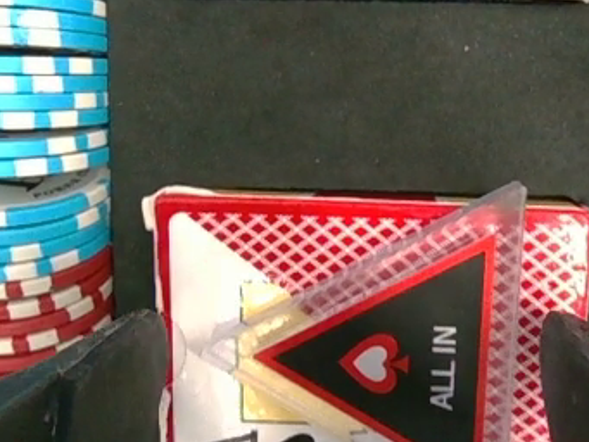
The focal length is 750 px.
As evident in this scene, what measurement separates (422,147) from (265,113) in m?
0.034

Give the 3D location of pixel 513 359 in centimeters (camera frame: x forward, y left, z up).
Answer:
(14.5, -4.4, -2.8)

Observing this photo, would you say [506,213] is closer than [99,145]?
Yes

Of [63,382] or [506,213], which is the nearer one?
[63,382]

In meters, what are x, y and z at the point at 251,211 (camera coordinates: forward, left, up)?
(0.154, 0.008, 0.002)

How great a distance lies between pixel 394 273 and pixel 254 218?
3.1 cm

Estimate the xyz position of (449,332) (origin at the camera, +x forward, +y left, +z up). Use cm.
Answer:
(14.3, -3.0, -2.2)

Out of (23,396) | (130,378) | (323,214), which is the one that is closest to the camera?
(23,396)

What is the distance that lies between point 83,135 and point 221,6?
39 millimetres

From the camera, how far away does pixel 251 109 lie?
0.527ft

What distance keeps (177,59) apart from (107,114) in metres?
0.019

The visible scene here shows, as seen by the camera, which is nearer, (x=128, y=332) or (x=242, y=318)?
(x=128, y=332)

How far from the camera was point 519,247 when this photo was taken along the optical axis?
141 mm

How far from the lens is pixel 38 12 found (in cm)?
15.2

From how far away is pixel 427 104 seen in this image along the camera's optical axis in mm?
155

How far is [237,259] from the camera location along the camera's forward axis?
156mm

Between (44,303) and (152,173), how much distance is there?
0.035m

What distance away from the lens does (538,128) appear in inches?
5.98

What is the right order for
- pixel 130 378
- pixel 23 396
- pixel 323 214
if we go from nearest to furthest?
1. pixel 23 396
2. pixel 130 378
3. pixel 323 214

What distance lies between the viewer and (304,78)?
0.158 meters

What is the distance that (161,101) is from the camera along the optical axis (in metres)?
0.164

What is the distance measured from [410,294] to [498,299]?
0.017 meters

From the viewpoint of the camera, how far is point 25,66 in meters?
0.152
